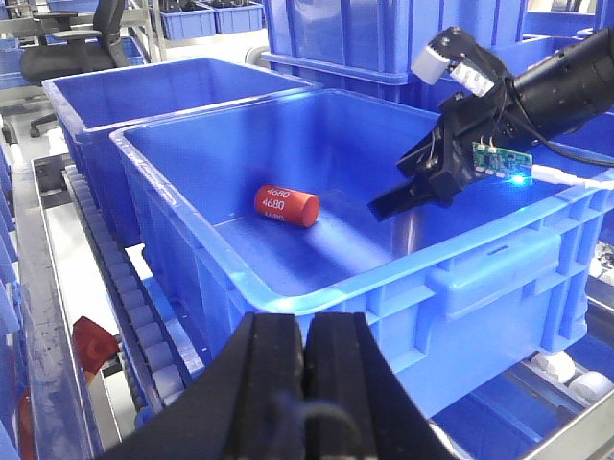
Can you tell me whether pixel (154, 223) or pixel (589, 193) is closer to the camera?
pixel (589, 193)
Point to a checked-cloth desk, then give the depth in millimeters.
checked-cloth desk not found
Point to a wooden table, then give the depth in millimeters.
not in this picture
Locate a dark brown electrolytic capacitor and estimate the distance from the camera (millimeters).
not in view
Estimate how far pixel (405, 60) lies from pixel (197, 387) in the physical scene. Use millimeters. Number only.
724
